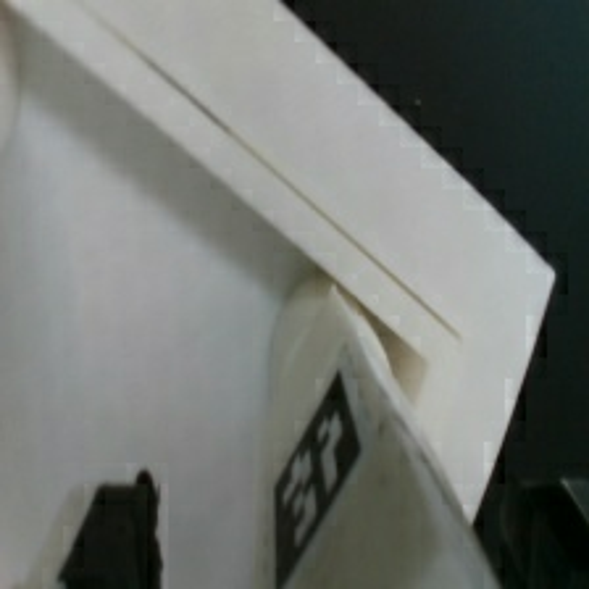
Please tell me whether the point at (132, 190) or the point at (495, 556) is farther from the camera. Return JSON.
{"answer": "point at (495, 556)"}
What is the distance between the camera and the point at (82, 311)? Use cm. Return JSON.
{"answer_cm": 12.5}
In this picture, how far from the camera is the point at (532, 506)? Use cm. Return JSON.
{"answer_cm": 7.5}
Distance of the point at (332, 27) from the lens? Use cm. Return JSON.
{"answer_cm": 12.4}
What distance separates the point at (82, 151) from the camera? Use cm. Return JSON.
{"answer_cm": 11.9}
